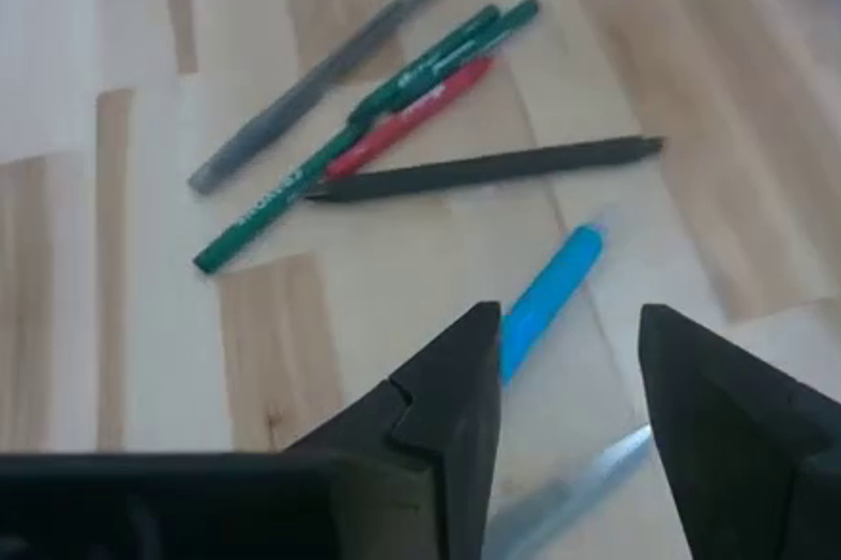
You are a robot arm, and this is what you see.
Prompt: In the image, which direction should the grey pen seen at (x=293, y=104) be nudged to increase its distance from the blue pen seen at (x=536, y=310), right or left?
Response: left

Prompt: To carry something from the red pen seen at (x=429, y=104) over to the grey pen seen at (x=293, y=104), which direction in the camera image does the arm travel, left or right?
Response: left

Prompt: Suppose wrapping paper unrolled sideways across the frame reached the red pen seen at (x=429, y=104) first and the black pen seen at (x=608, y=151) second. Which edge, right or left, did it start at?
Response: left

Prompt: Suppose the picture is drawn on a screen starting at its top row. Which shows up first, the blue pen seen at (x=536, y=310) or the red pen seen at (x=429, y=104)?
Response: the red pen

